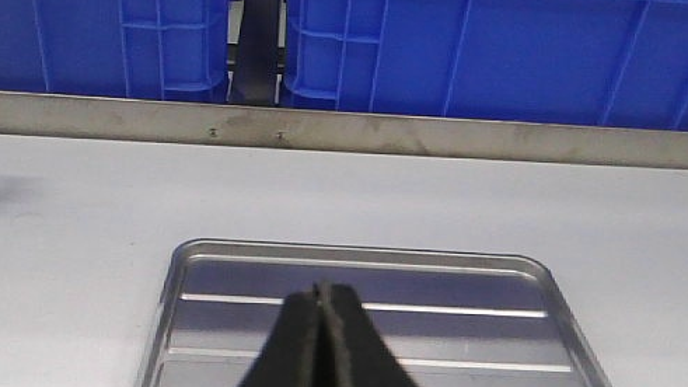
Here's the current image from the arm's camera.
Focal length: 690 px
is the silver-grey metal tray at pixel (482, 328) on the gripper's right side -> yes
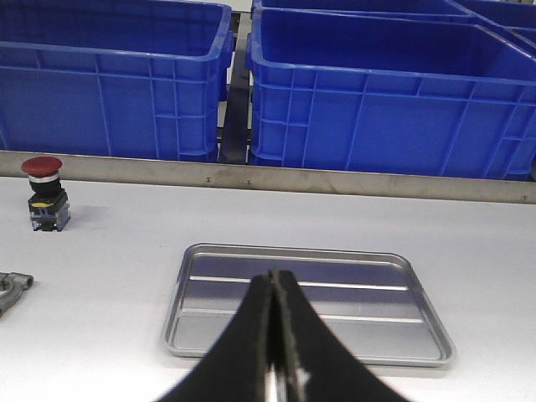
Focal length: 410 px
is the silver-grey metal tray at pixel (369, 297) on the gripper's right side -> yes
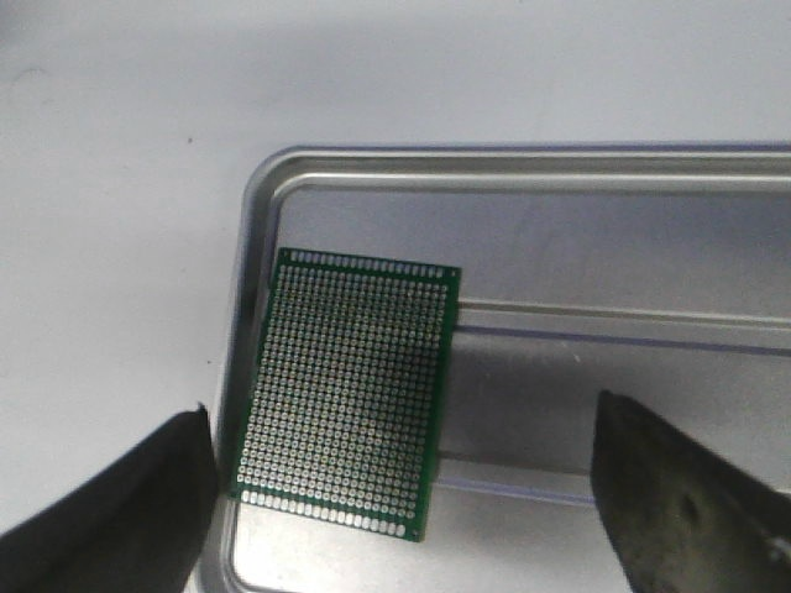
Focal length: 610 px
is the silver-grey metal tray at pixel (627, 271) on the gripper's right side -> yes
